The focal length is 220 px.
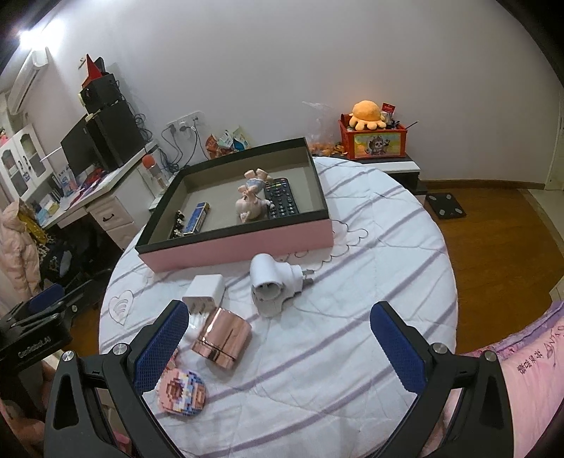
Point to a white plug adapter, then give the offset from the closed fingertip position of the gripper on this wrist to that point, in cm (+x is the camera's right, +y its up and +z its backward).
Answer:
(271, 285), offset (-0.7, -0.8, -8.5)

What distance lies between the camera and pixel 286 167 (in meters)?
0.428

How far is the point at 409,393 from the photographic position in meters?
0.132

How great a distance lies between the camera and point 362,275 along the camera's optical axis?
231mm

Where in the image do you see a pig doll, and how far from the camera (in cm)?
(252,203), 31.2 cm

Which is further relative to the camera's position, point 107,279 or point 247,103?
point 107,279

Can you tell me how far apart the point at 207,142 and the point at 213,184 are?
0.826 meters

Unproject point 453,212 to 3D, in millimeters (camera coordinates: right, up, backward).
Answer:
(1184, 198, -1104)

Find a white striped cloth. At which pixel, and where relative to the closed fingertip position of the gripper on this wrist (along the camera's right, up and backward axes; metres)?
(370, 282), offset (0.102, -0.009, -0.094)

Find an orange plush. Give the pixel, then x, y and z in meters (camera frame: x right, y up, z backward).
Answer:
[367,112], at (0.431, 0.619, -0.849)

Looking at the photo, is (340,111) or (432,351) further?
(340,111)

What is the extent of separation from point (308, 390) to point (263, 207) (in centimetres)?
25.3

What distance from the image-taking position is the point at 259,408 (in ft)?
0.516

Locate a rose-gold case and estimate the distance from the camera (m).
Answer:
[222,338], 0.183 m

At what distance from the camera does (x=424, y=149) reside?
3.601ft

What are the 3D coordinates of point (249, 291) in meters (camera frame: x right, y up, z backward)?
(-0.034, -0.060, -0.256)

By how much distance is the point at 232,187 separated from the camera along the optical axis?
425 millimetres

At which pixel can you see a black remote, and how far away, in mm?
(282, 203), 324 mm

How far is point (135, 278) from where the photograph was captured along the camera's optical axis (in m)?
0.313

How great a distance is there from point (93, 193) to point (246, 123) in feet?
3.123

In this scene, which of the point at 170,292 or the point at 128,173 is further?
the point at 128,173

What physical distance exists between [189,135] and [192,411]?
138.0 centimetres

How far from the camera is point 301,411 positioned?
0.149m
